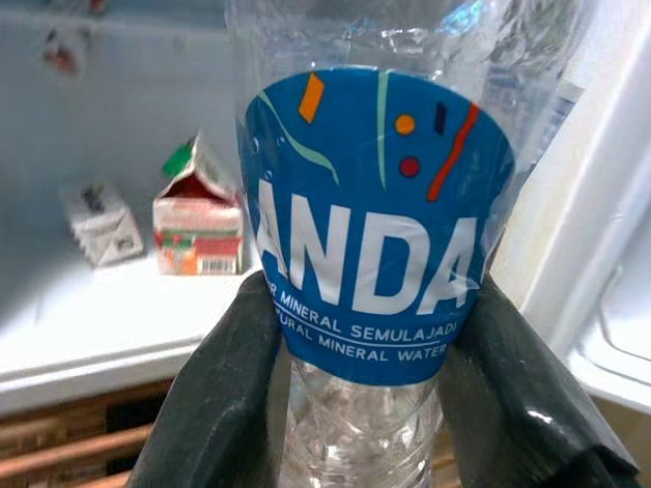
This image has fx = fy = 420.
Find a small carton. Give the pixel, then the depth in millimeters.
(200, 217), 333mm
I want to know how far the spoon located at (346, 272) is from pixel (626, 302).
I don't see the spoon anywhere in the frame.
Work out which of pixel (123, 266) and pixel (526, 259) is closer to the camera.
Pixel (526, 259), by the look of it.
How far does pixel (543, 325) lie from the point of view of this shot?
I'd estimate 271mm.
